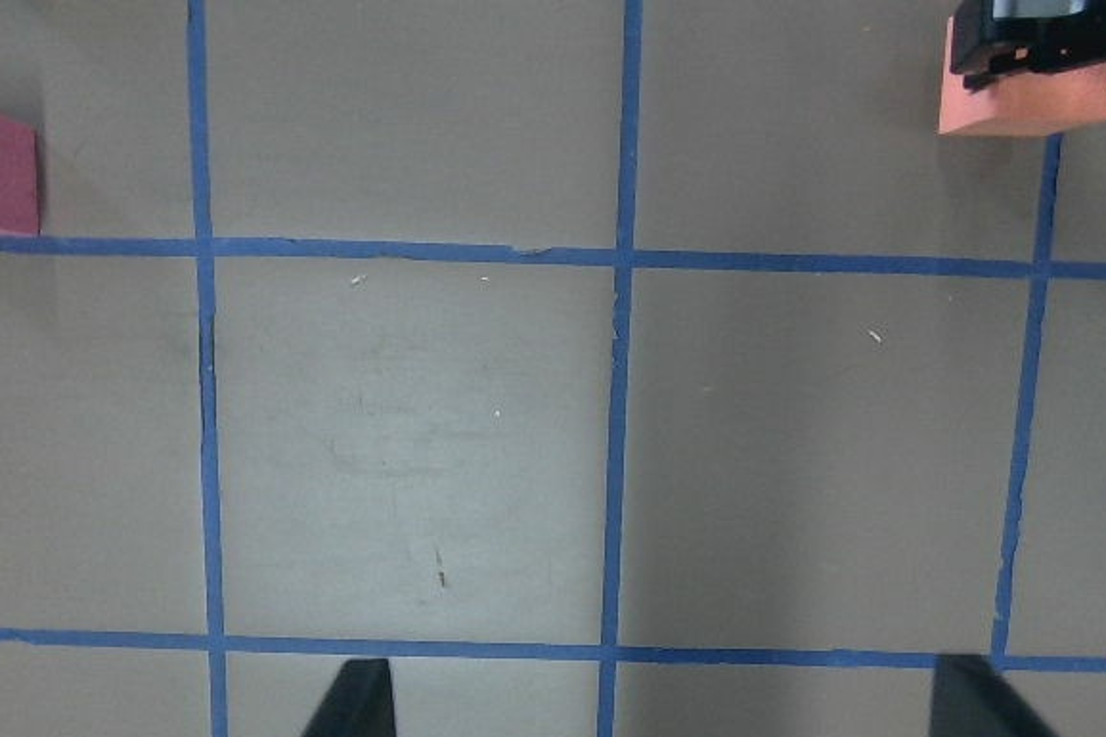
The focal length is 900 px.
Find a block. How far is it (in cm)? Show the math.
Position in the image: (0, 142)
Edge pixels: (3, 117), (3, 234)
Size in pixels = 234 − 117 = 117 px
True size ≈ 6.1 cm
Distance from the camera = focal length × true size / size in pixels = 900 × 6.1 / 117 = 46.9 cm
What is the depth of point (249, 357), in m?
0.521
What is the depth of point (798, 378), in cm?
52.4
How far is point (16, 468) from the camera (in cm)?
53.0
